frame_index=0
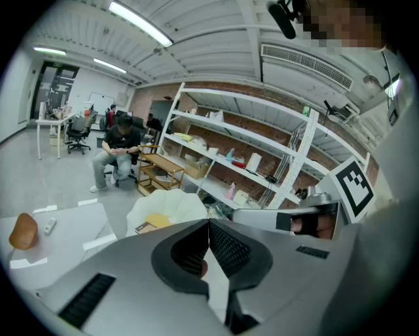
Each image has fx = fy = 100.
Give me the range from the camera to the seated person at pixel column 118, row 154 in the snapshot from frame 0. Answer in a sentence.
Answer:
The distance from the camera to the seated person at pixel column 118, row 154 in the snapshot from frame 0 is 1.08 m.
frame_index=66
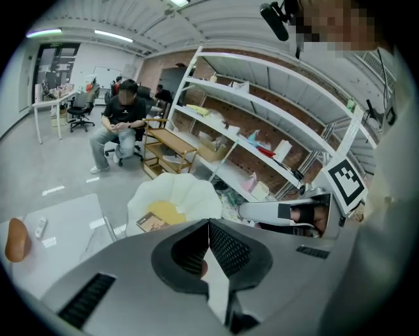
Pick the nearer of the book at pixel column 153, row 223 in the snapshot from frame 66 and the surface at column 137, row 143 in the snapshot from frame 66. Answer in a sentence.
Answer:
Depth-wise, of the book at pixel column 153, row 223 in the snapshot from frame 66 and the surface at column 137, row 143 in the snapshot from frame 66, the nearer is the book at pixel column 153, row 223 in the snapshot from frame 66.
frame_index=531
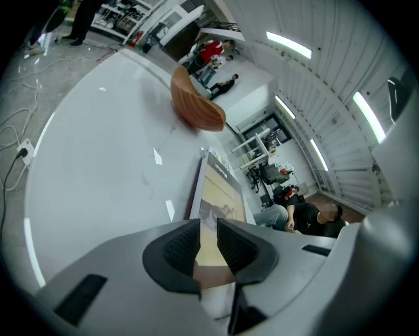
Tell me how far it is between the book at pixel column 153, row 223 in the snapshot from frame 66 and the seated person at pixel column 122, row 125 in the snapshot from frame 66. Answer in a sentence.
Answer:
Going straight from the book at pixel column 153, row 223 in the snapshot from frame 66 to the seated person at pixel column 122, row 125 in the snapshot from frame 66 covers 1.14 m.
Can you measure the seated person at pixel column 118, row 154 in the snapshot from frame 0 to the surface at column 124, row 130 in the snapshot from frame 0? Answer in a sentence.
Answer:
A straight line from the seated person at pixel column 118, row 154 in the snapshot from frame 0 to the surface at column 124, row 130 in the snapshot from frame 0 would be 0.35 m long.
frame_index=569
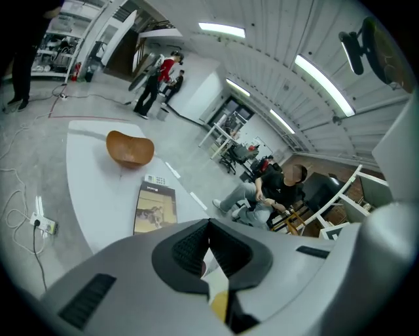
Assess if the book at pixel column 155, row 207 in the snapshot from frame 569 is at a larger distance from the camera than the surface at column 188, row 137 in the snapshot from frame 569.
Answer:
No.
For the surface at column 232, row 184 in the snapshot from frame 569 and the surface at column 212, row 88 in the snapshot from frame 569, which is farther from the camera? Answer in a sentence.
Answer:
Between the surface at column 232, row 184 in the snapshot from frame 569 and the surface at column 212, row 88 in the snapshot from frame 569, the greater distance from the camera belongs to the surface at column 212, row 88 in the snapshot from frame 569.
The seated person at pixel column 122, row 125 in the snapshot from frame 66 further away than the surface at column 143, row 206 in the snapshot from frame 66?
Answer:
Yes.
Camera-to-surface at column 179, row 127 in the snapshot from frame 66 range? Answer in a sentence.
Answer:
Relative to the camera, the surface at column 179, row 127 in the snapshot from frame 66 sits at a depth of 2.18 m.
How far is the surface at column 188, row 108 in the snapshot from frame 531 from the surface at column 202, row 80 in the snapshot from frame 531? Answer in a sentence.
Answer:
Taking depth into account, the surface at column 188, row 108 in the snapshot from frame 531 and the surface at column 202, row 80 in the snapshot from frame 531 are 4.44 m apart.
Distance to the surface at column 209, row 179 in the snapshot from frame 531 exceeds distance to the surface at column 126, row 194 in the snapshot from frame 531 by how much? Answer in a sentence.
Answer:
The additional distance from the camera to the surface at column 209, row 179 in the snapshot from frame 531, beyond the surface at column 126, row 194 in the snapshot from frame 531, is 0.09 m.
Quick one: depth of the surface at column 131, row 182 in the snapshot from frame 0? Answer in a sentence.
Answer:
In camera coordinates, the surface at column 131, row 182 in the snapshot from frame 0 has a depth of 1.55 m.
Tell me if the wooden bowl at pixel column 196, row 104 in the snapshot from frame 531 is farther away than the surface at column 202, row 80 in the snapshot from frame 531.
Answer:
No.
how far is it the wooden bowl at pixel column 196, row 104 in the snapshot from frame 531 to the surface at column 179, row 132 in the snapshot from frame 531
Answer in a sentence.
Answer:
The distance of the wooden bowl at pixel column 196, row 104 in the snapshot from frame 531 from the surface at column 179, row 132 in the snapshot from frame 531 is about 0.07 m.
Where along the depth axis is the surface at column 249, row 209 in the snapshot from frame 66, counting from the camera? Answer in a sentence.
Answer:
The surface at column 249, row 209 in the snapshot from frame 66 lies at roughly 0.13 m from the camera.
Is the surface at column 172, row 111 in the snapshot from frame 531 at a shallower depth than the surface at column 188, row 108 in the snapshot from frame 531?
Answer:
No.
